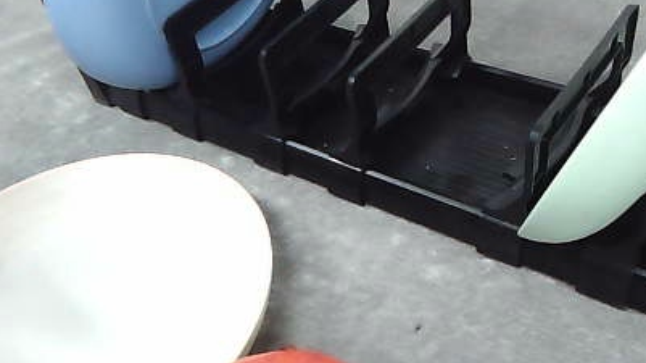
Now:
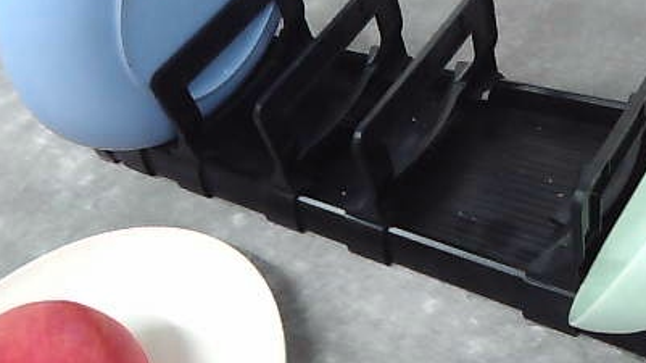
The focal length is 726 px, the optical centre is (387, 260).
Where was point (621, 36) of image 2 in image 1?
[572, 39]
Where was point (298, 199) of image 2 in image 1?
[286, 143]
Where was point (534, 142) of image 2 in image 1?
[494, 115]
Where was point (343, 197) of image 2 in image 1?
[327, 144]
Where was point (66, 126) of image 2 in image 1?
[88, 57]
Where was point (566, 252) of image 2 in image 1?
[516, 192]
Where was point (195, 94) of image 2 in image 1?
[200, 44]
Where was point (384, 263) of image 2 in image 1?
[358, 204]
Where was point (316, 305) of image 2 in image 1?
[296, 234]
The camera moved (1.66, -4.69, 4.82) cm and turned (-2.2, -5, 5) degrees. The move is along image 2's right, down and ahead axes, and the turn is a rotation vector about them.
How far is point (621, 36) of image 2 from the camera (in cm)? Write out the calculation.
Match in image 1: (572, 39)
Lens distortion: small
With the camera's turn undone = (572, 39) rotated by (2.2, 5, -5) degrees = (622, -17)
Disparity in y = -17 - 36 = -53 px
Pixels from centre = -17 - 260 = -277 px
Depth = (focal length · move down - pixels from centre · move ahead) / disparity = (726 · (-4.69) - (-277) · 4.82) / (-53) = (-3404.94 - (-1335.14)) / (-53) = -2069.8 / (-53) = 39.1 cm
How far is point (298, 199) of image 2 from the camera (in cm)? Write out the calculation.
Match in image 1: (286, 143)
Lens distortion: small
With the camera's turn undone = (286, 143) rotated by (2.2, 5, -5) degrees = (338, 122)
Disparity in y = 122 - 199 = -77 px
Pixels from centre = 122 - 260 = -138 px
Depth = (focal length · move down - pixels from centre · move ahead) / disparity = (726 · (-4.69) - (-138) · 4.82) / (-77) = (-3404.94 - (-665.16)) / (-77) = -2739.78 / (-77) = 35.6 cm
